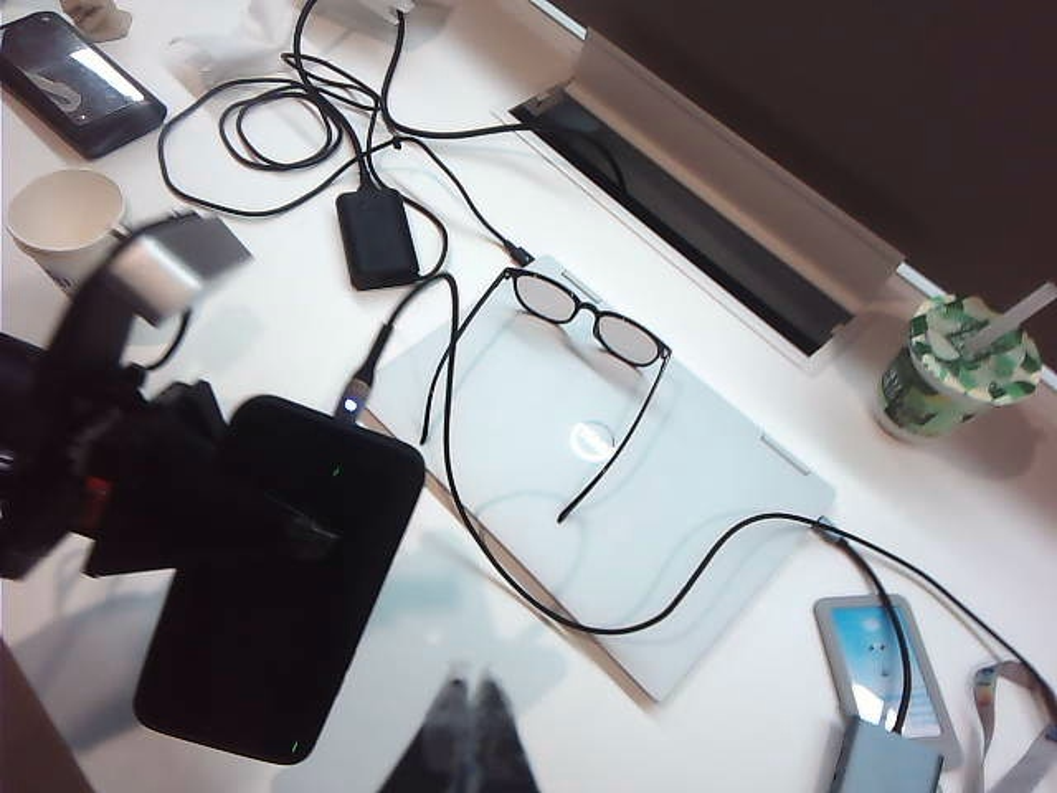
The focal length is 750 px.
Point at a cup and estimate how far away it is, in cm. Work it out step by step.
Location: (63, 218)
Edges: (31, 257), (107, 178)
Size in the image = sqrt((107 - 31)^2 + (257 - 178)^2) = 110 px
Physical size ≈ 7.4 cm
Depth = focal length * physical size / size in the image = 750 * 7.4 / 110 = 50.5 cm
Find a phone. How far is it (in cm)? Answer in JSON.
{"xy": [86, 98], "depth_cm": 64.6}
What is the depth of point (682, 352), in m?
0.609
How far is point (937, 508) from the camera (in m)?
0.561
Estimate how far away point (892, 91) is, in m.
0.578
